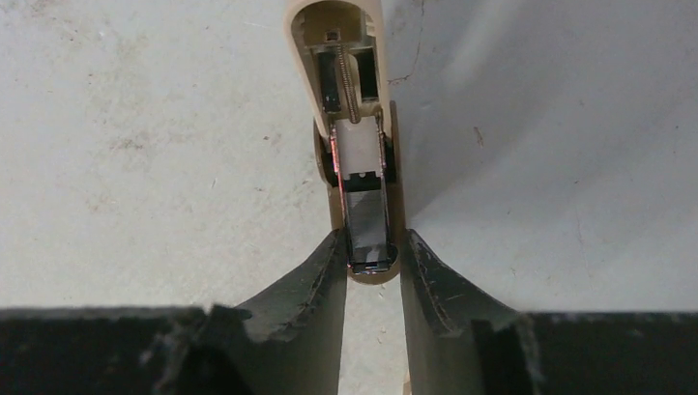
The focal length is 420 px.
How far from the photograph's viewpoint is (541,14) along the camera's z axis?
0.14m

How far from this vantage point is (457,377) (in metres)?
0.05

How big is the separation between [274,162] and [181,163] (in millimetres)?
37

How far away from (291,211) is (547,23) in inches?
4.58

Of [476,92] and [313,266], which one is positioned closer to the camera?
[313,266]

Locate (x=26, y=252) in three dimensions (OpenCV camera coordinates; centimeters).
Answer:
(-13.2, 2.2, 17.7)

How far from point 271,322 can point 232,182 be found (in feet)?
0.33

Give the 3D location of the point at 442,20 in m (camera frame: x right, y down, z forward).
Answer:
(0.033, -0.063, 0.146)

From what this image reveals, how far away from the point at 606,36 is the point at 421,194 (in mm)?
87

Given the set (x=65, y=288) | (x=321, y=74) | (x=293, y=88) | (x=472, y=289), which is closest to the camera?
(x=472, y=289)

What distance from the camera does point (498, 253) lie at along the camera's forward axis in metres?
0.16

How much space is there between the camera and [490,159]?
151mm

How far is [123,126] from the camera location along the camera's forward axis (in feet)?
0.54

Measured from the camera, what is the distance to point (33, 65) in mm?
165

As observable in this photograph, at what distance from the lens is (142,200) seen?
168mm

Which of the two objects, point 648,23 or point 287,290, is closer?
point 287,290

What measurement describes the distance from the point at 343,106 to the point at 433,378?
0.08 meters

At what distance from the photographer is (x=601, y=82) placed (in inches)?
5.61

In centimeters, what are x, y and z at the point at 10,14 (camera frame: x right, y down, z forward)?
(-12.8, -7.0, 16.3)

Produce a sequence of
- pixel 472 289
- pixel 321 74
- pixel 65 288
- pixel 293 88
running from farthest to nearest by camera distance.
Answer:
pixel 65 288 → pixel 293 88 → pixel 321 74 → pixel 472 289

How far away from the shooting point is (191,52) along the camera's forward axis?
0.516 ft

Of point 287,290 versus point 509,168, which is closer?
point 287,290

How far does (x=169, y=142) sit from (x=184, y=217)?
0.03 metres
